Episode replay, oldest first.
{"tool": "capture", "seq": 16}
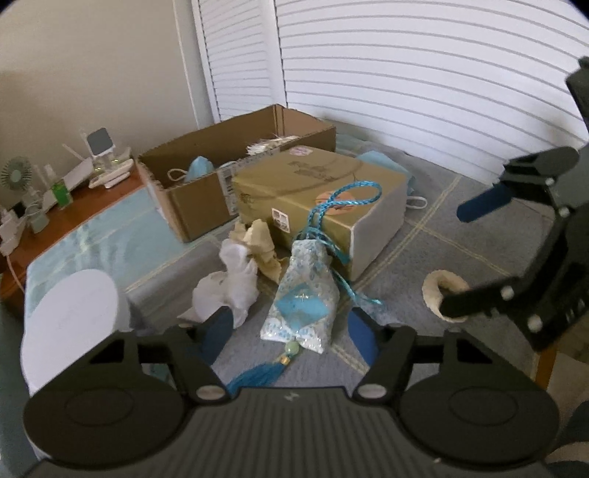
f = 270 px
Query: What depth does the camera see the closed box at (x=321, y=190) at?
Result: 20.6 cm
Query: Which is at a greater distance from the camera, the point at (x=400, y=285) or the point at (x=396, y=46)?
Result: The point at (x=396, y=46)
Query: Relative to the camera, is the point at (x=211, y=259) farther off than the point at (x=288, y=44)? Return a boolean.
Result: False
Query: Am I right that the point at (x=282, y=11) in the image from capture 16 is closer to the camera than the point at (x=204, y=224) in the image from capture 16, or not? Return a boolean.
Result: False
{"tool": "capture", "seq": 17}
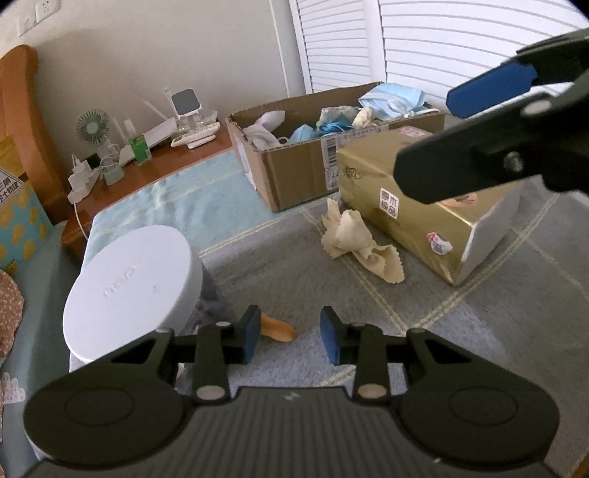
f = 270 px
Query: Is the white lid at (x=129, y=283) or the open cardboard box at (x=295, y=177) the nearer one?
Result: The white lid
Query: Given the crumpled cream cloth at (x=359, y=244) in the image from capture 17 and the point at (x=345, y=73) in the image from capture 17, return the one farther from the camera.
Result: The point at (x=345, y=73) in the image from capture 17
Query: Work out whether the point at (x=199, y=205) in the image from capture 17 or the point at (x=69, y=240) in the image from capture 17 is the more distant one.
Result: The point at (x=69, y=240) in the image from capture 17
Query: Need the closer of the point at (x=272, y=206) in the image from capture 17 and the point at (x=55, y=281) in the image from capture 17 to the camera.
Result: The point at (x=272, y=206) in the image from capture 17
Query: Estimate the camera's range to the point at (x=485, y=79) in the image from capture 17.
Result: 9.5 cm
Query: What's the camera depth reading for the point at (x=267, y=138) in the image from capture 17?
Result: 29.5 cm
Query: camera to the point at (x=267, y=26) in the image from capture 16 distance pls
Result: 43.5 cm
